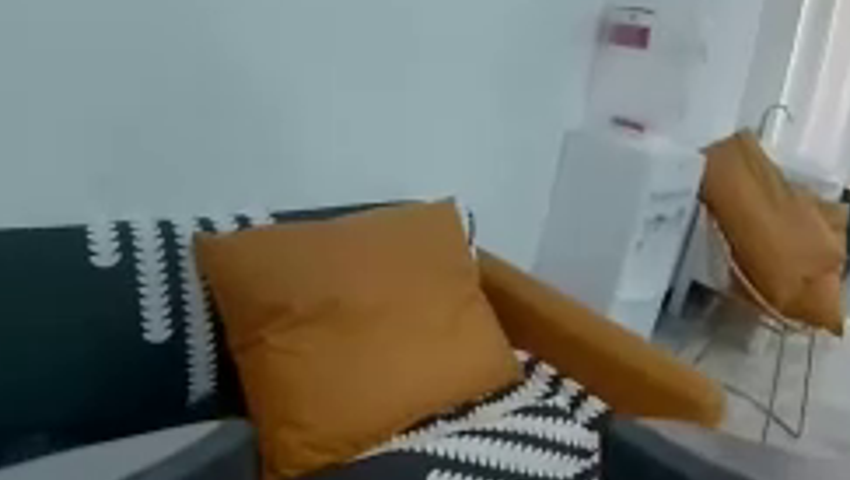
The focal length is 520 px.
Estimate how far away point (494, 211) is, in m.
1.290
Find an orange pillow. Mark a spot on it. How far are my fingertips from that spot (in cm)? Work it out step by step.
Where the fingertips would meet: at (464, 409), depth ≈ 11.0 cm
Orange pillow: at (362, 327), depth ≈ 77.5 cm
Forward = object depth - fingertip depth = 77.5 - 11.0 = 66.5 cm
Right of the fingertips ≈ -10.9 cm
Down from the fingertips ≈ 19.0 cm
Total distance = √(forward² + right² + down²) = √(66.5² + (-10.9)² + 19.0²) = 70.0 cm
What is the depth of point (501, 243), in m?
1.346
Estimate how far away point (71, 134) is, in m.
0.672
